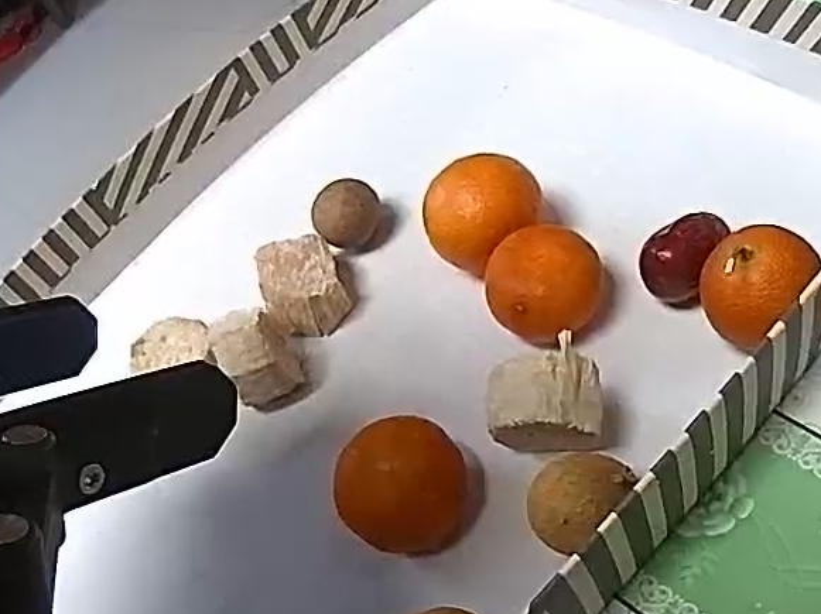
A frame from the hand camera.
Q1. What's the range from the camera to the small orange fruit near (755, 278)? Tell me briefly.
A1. Looking through the camera, the small orange fruit near (755, 278) is about 19.4cm away.

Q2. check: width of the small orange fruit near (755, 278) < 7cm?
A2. Yes

